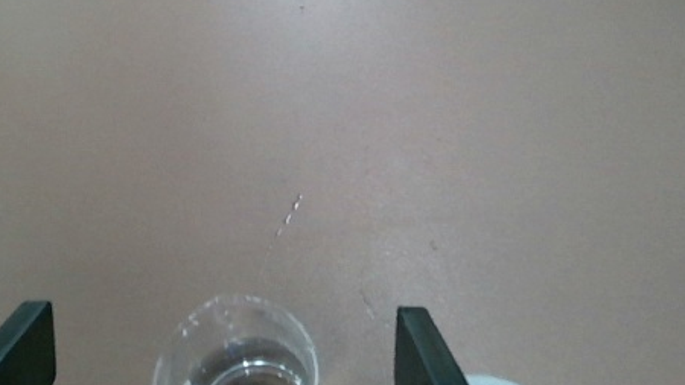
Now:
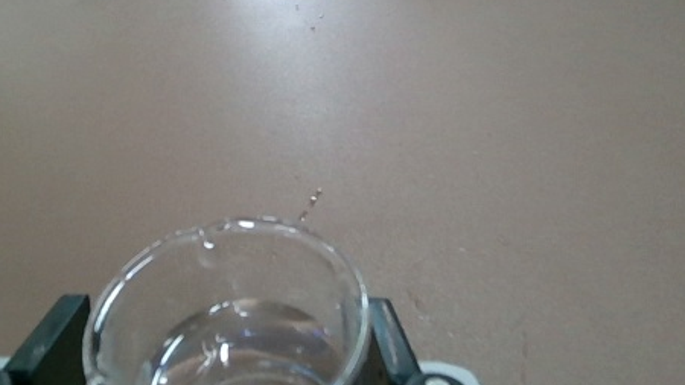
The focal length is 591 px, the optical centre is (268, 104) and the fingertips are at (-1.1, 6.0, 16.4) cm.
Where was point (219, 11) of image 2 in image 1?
out of view
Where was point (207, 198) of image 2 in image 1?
[203, 200]
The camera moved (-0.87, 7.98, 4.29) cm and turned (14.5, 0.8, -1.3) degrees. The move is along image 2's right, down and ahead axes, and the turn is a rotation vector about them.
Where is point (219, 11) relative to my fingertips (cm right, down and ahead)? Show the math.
In image 1: out of view, so can't triangulate
Depth by eye: about 38.5 cm
Right of the camera = (x - centre x) * depth / focal length = (219 - 268) * 38.5 / 591 = -3.2 cm
Down from the camera = (y - centre y) * depth / focal length = (11 - 104) * 38.5 / 591 = -6.1 cm
Offset = (right, down, depth) - fingertips = (-3.2, -6.1, 38.5) - (-1.1, 6.0, 16.4) = (-2.1, -12.1, 22.1) cm
Between the fingers? no
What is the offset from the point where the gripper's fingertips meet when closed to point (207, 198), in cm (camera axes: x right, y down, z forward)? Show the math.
In image 1: (203, 200)
Lens distortion: small
Without the rotation = (203, 200) rotated by (-14.5, -0.8, 1.3) degrees = (185, 362)
Parallax in y = 362 - 198 = 164 px
Pixels from centre = 362 - 104 = 258 px
Depth = (focal length * move down - pixels from centre * move ahead) / parallax = (591 * 7.98 - 258 * 4.29) / 164 = (4716.18 - 1106.82) / 164 = 3609.36 / 164 = 22.0 cm
Right of the camera = (x - centre x) * depth / focal length = (207 - 268) * 22.0 / 591 = -2.3 cm
Down from the camera = (y - centre y) * depth / focal length = (198 - 104) * 22.0 / 591 = 3.5 cm
Offset = (right, down, depth) - fingertips = (-2.3, 3.5, 22.0) - (-1.1, 6.0, 16.4) = (-1.2, -2.5, 5.6) cm
Between the fingers? no
